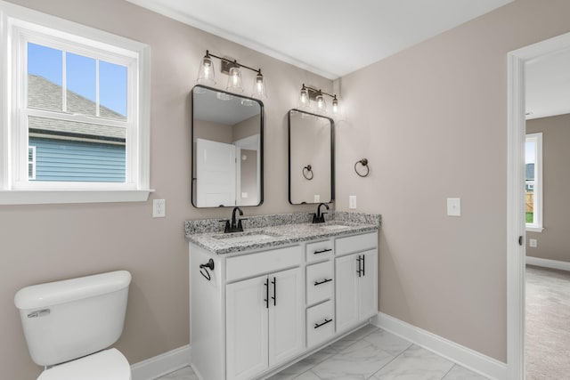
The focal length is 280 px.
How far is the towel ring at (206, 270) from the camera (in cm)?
173.8
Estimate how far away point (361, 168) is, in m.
2.696
